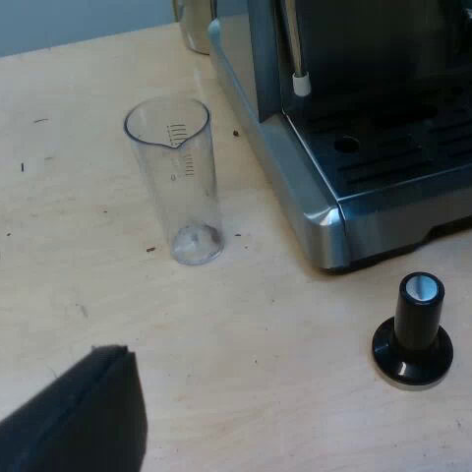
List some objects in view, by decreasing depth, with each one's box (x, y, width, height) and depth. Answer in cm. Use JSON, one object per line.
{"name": "clear plastic measuring cup", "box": [125, 94, 99, 171], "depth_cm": 39.5}
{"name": "black coffee tamper", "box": [372, 272, 81, 115], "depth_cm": 35.1}

